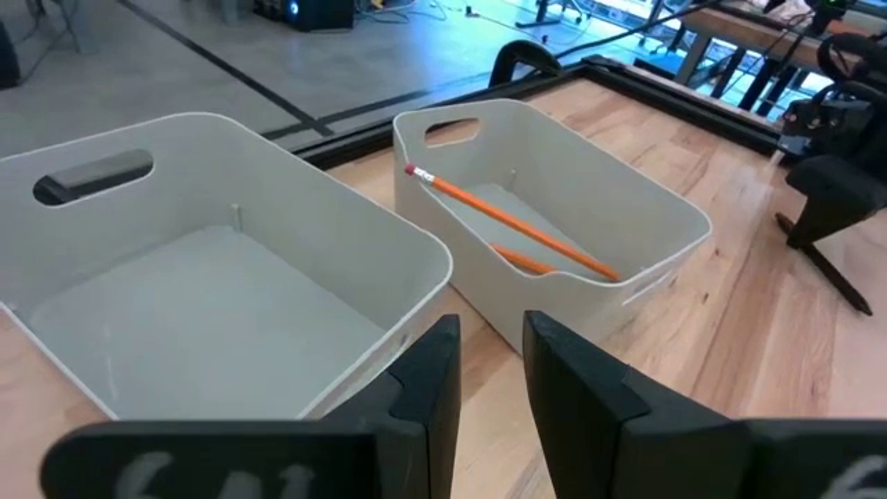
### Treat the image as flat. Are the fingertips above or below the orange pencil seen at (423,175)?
In the image, the fingertips are below the orange pencil seen at (423,175).

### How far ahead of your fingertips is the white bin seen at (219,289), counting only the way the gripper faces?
Ignoring sideways offset, the white bin seen at (219,289) is ahead of the fingertips along the tool axis by 151 mm.

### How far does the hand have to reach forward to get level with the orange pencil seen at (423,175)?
For the fingertips to be even with the orange pencil seen at (423,175), the arm must advance 199 mm.

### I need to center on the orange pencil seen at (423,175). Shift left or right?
Relative to the end effector, the orange pencil seen at (423,175) falls on the left.

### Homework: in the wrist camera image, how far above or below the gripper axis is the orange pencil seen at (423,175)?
Relative to where the jaws point in the wrist view, the orange pencil seen at (423,175) is 3 mm up.

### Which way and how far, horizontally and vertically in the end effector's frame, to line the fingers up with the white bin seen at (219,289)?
To line the gripper up with the white bin seen at (219,289) in its own frame, it should move 150 mm to the left and 57 mm down.

